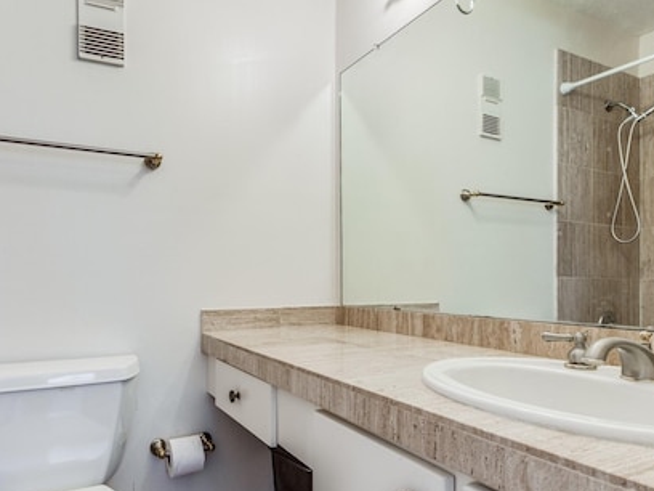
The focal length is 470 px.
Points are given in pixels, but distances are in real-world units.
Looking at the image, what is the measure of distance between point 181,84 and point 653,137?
1.37 metres

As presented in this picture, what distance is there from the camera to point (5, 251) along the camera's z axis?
1.31 m

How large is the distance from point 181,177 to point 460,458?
4.28 ft

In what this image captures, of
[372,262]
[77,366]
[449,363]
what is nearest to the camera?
[449,363]

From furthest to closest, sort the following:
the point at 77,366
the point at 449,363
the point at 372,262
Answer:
the point at 372,262, the point at 77,366, the point at 449,363

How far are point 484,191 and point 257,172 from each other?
80 cm

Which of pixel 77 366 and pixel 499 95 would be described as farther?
pixel 499 95

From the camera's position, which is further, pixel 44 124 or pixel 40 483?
pixel 44 124

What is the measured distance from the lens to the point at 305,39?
1989 millimetres

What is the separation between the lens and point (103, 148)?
1485 millimetres

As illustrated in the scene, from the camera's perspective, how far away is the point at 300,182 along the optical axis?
191 cm

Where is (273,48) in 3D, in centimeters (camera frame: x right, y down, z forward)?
(-22, -77, 189)

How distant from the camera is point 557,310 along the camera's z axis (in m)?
1.27

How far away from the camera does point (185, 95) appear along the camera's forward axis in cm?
166

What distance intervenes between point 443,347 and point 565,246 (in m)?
0.41

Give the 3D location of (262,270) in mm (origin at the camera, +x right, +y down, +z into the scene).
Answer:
(-254, 98, 1777)

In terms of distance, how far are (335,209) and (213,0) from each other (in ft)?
2.98

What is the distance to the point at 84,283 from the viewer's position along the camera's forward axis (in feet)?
4.64

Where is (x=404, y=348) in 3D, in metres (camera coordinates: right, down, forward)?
(0.21, 0.30, 1.35)

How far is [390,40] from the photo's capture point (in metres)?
1.84

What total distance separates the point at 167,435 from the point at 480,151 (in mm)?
1400

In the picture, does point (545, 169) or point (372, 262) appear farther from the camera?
point (372, 262)

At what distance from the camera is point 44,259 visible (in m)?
1.36
